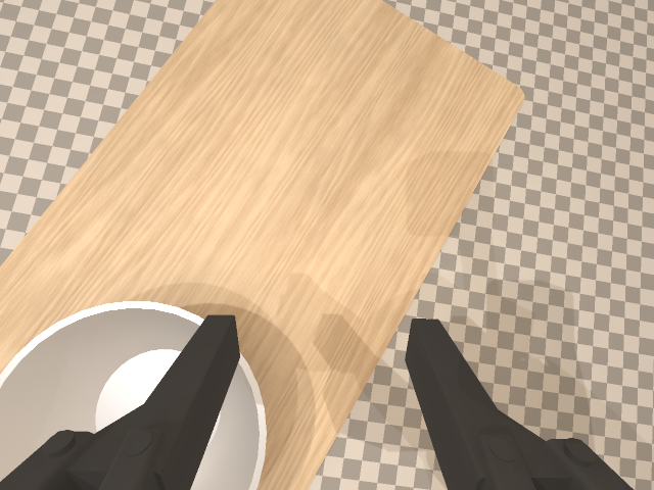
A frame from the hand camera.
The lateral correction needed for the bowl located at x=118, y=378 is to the left.
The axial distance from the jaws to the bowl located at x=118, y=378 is 0.028 m.
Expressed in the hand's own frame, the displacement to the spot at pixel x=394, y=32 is 0.046 m to the right, 0.124 m up and 0.148 m forward.
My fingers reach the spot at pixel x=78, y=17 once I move 0.149 m to the left, 0.128 m up and 0.133 m forward.
